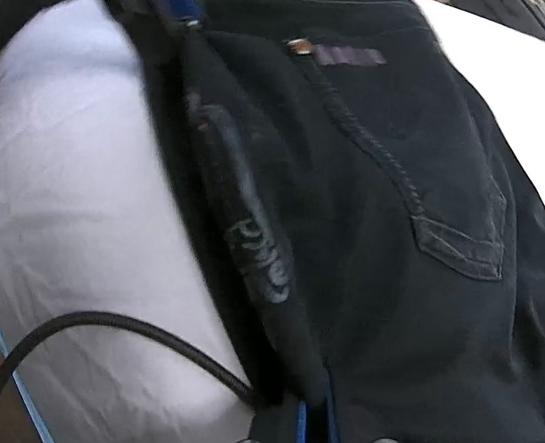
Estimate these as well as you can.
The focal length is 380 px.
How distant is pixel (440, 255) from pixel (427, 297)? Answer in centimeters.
2.1
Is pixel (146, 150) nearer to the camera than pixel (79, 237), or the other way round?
pixel (79, 237)
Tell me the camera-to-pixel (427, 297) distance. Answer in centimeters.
14.0
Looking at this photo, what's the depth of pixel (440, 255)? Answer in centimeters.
15.0
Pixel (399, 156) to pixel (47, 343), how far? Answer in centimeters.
16.8
